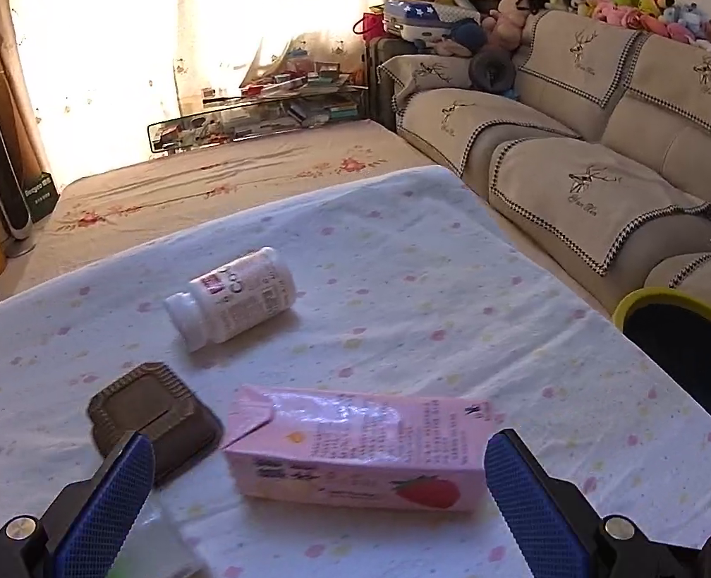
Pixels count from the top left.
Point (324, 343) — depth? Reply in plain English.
28.4 centimeters from the camera.
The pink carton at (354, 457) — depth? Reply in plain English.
16.6 centimeters from the camera.
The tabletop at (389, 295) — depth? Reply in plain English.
32.4 centimeters from the camera.
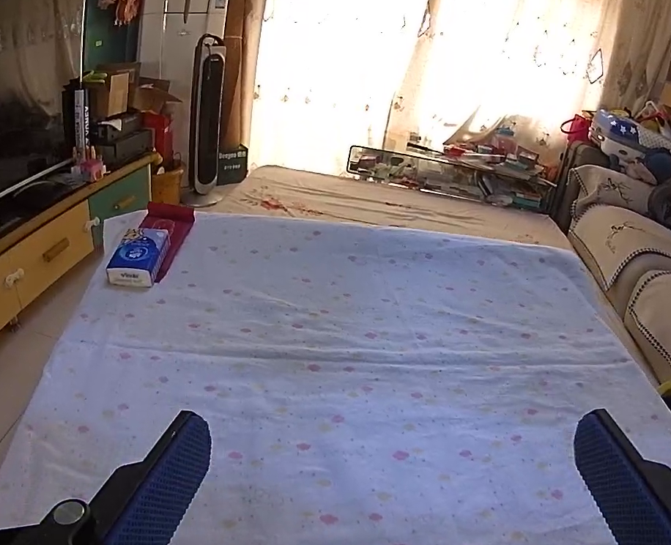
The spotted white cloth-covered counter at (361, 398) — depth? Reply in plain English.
35.0 centimeters from the camera.
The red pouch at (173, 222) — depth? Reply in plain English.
53.5 centimeters from the camera.
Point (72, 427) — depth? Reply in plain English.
28.2 centimeters from the camera.
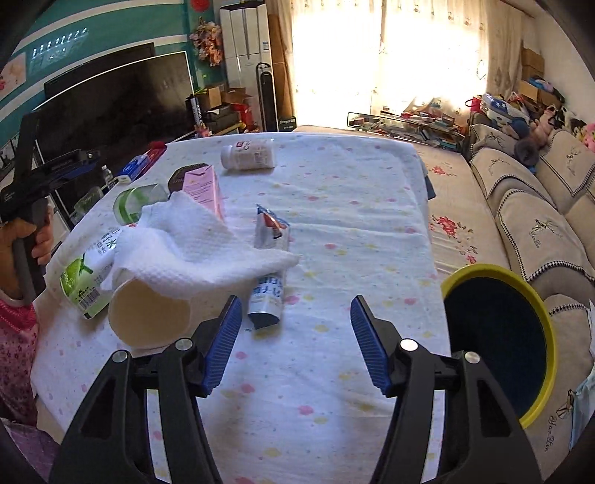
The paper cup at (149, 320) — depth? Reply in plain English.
13.5 centimeters from the camera.
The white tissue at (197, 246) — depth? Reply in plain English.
16.7 centimeters from the camera.
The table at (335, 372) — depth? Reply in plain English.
13.7 centimeters from the camera.
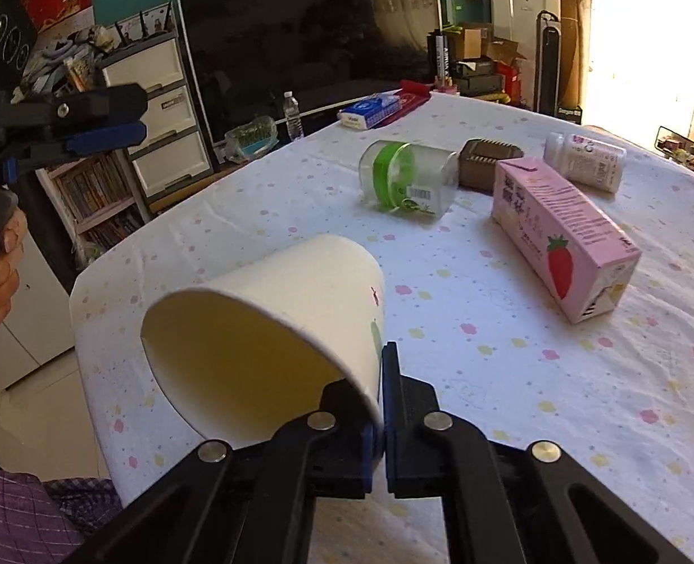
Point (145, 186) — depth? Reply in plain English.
125.7 centimeters from the camera.
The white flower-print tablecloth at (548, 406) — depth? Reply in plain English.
14.4 centimeters from the camera.
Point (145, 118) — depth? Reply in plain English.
109.7 centimeters from the camera.
